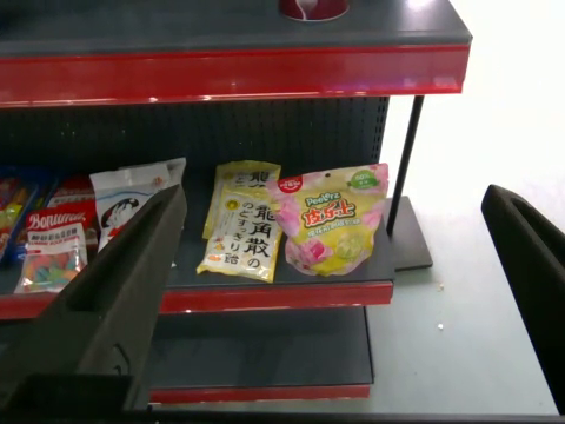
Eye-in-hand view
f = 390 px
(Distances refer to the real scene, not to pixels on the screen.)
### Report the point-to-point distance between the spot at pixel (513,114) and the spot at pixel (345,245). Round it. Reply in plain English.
The vector from the spot at pixel (513,114) to the spot at pixel (345,245) has a length of 1.5 m.

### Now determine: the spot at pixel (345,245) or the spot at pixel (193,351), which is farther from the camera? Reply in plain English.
Comparing the spot at pixel (193,351) and the spot at pixel (345,245), the more distant object is the spot at pixel (193,351).

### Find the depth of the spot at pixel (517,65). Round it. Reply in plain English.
In this image, the depth of the spot at pixel (517,65) is roughly 1.9 m.

